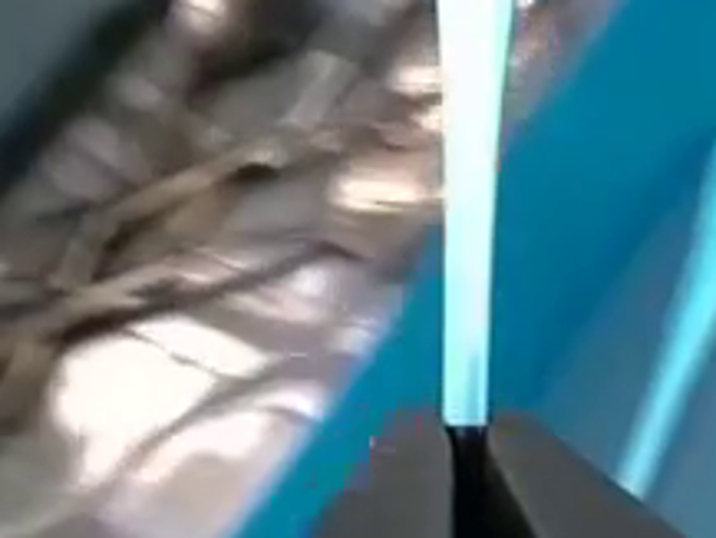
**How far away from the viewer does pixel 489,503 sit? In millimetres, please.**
roughly 87 millimetres

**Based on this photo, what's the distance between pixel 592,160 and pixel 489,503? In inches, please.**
roughly 6 inches

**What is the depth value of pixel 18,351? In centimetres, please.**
roughly 29 centimetres

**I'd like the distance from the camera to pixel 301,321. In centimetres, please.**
roughly 27 centimetres

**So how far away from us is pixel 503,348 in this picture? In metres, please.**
roughly 0.22 metres

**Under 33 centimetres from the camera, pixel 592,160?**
yes

